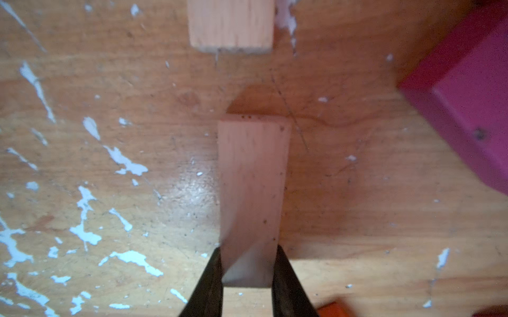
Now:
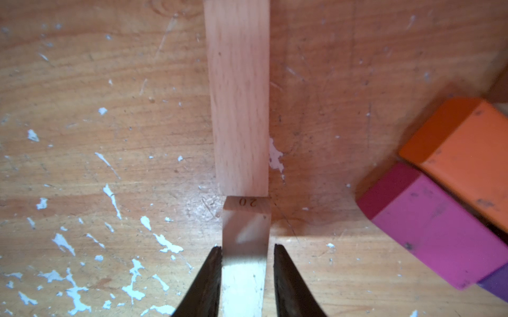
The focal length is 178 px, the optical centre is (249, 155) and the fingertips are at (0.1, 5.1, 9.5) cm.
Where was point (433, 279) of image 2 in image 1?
[478, 206]
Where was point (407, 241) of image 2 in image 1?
[478, 125]
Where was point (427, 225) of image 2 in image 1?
out of view
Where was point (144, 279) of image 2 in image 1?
[98, 215]
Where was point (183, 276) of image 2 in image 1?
[150, 210]
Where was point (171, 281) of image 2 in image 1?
[134, 217]
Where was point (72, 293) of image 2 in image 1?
[5, 238]
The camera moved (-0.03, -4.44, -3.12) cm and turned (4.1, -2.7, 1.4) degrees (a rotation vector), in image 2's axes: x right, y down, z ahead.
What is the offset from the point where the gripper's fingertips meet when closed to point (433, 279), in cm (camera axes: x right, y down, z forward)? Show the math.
In image 1: (478, 206)
Lens distortion: small
Corrected for the turn = (478, 206) rotated by (-4.1, 2.7, -1.4) degrees = (509, 218)
Parallax in x = 509 - 433 = 76 px
Pixels from centre = 509 - 249 = 260 px
Depth = (focal length * move right - pixels from centre * move ahead) / parallax = (178 * (-0.03) - 260 * (-3.12)) / 76 = (-5.34 - (-811.2)) / 76 = 805.86 / 76 = 10.6 cm
Right of the camera ~ 11.0 cm
Down from the camera ~ 7.0 cm
Offset = (right, down, depth) - fingertips = (11.0, 7.0, 10.6) - (0.1, 5.1, 9.5) = (10.9, 1.9, 1.1) cm
Between the fingers? no
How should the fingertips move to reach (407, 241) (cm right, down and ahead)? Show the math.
In image 1: (478, 125)
Lens distortion: small
Corrected for the turn = (478, 125) rotated by (-4.1, 2.7, -1.4) degrees = (498, 130)
Parallax in y = 130 - 241 = -111 px
Pixels from centre = 130 - 155 = -25 px
Depth = (focal length * move down - pixels from centre * move ahead) / parallax = (178 * (-4.44) - (-25) * (-3.12)) / (-111) = (-790.32 - 78) / (-111) = -868.32 / (-111) = 7.8 cm
Right of the camera ~ 7.0 cm
Down from the camera ~ 3.6 cm
Offset = (right, down, depth) - fingertips = (7.0, 3.6, 7.8) - (0.1, 5.1, 9.5) = (6.9, -1.5, -1.7) cm
Between the fingers? no
